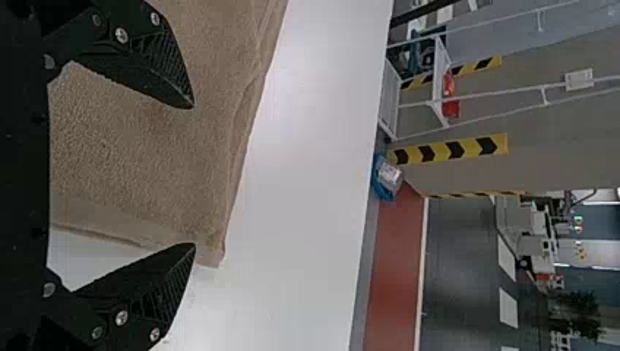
Q: The point at (x=430, y=29) further away than the point at (x=220, y=51)?
A: Yes.
Q: What is the true 3D distance from the point at (x=44, y=199) to the point at (x=487, y=247)?
A: About 5.87 m.
Q: Give me the range from the camera to the point at (x=603, y=223).
A: About 9.95 m.
Q: What is the depth value of the point at (x=44, y=199)?
A: About 0.10 m.
Q: Which of the point at (x=525, y=59) and the point at (x=288, y=329) is the camera farther from?
A: The point at (x=525, y=59).
Q: Tell me how far into the scene the point at (x=487, y=247) sits, measured from the camera.
A: About 5.08 m.
Q: I'd like to know the distance between the point at (x=525, y=59) and the point at (x=603, y=223).
A: About 11.30 m.
